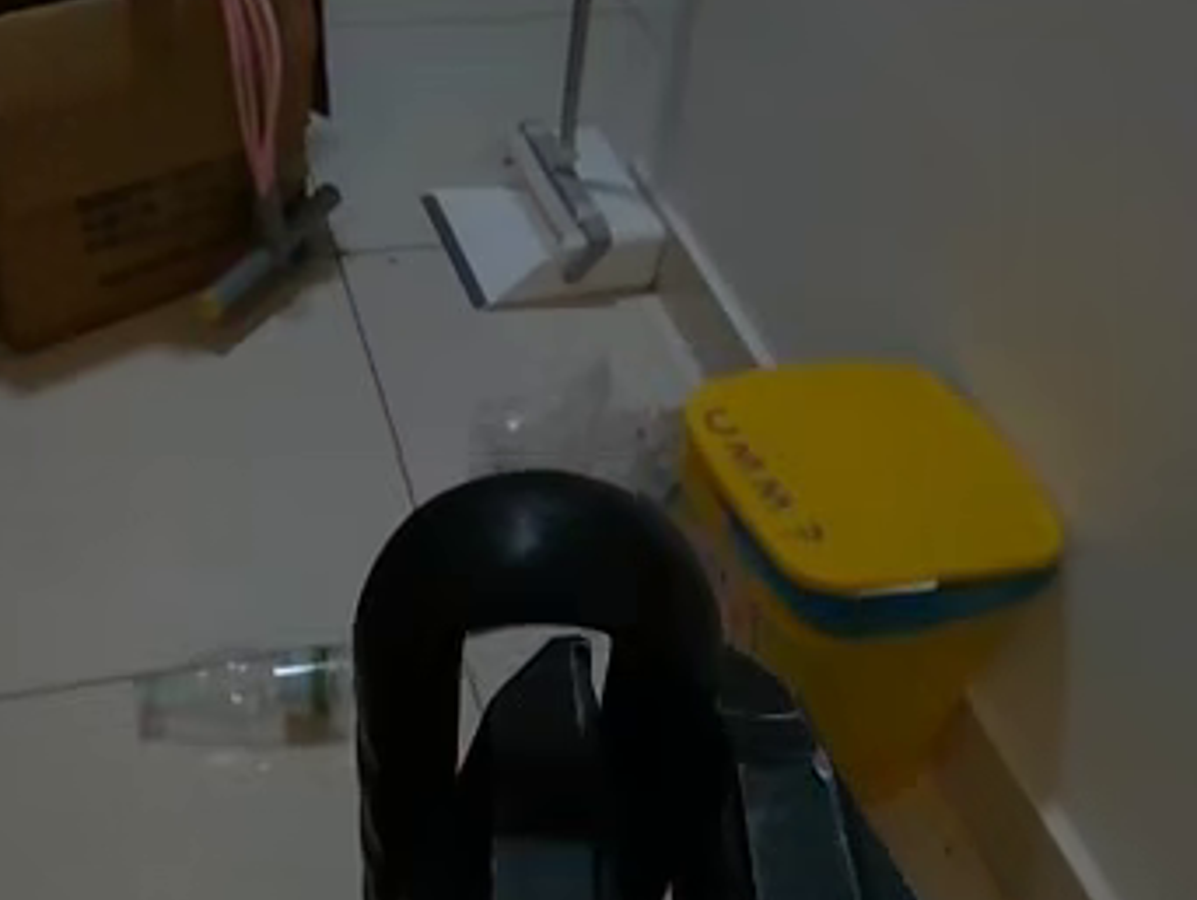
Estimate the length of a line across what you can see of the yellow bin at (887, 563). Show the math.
Physical span ≈ 26.0 cm
Edge pixels: (734, 375), (975, 671)
Span in the image = sqrt((975 - 734)^2 + (671 - 375)^2) = 382 px
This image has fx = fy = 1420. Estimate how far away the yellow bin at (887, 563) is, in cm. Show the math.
Depth = focal length * physical span / span in the image = 1420 * 26.0 / 382 = 96.6 cm
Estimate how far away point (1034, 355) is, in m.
0.926
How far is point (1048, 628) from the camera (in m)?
0.945
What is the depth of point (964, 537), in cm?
89.7
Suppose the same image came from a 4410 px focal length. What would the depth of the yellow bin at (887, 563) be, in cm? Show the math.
Depth = focal length * physical span / span in the image = 4410 * 26.0 / 382 = 300.2 cm
